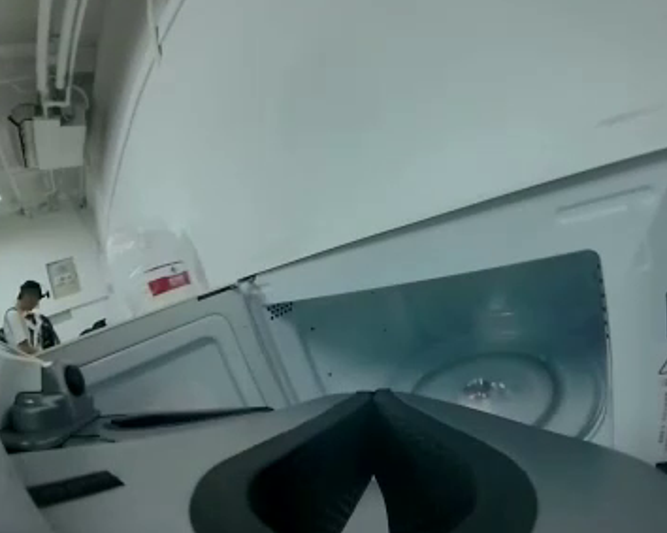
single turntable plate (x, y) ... (492, 383)
